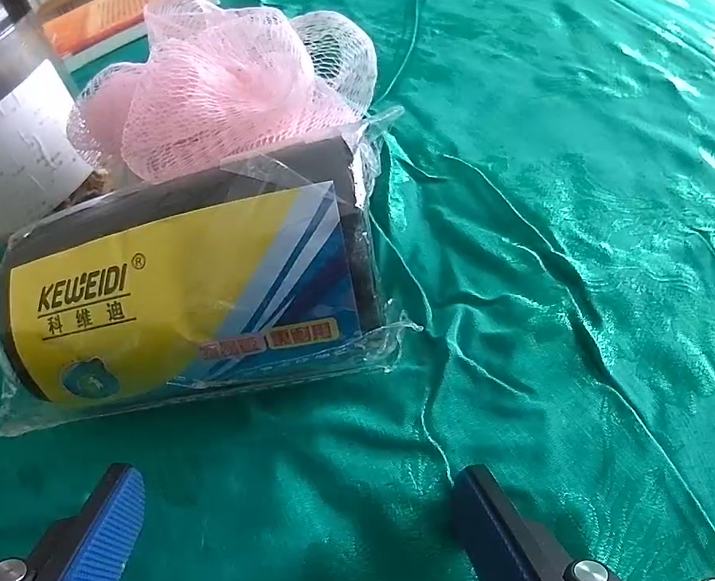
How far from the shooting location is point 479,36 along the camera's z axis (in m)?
0.265

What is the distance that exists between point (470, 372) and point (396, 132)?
4.74 inches

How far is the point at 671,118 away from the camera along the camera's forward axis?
201 mm

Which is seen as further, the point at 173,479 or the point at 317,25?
the point at 317,25

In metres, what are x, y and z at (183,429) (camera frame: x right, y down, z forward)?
(-0.052, 0.042, 0.137)

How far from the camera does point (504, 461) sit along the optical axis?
12.0 cm

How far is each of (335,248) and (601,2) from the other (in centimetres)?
34.0

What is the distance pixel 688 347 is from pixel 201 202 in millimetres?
149

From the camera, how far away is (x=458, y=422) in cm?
12.8

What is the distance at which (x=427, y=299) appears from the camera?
15.4 centimetres

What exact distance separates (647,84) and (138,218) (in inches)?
10.30

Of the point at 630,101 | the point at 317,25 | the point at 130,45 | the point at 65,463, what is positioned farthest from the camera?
the point at 130,45

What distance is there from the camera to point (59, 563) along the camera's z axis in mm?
64

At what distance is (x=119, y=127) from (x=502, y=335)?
0.447 ft

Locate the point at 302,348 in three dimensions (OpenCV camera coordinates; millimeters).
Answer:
(-13, 14, 118)

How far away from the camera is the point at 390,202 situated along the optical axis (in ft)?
0.584

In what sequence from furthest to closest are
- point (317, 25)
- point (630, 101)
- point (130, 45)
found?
point (130, 45) → point (630, 101) → point (317, 25)

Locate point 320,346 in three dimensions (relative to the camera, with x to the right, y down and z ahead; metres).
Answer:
(-0.009, 0.013, 0.118)

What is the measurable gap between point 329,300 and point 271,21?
96 mm

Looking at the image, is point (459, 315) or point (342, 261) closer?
point (342, 261)

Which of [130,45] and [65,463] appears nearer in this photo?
[65,463]

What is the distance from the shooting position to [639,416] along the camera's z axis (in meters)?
0.120

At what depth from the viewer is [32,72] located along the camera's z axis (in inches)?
6.18
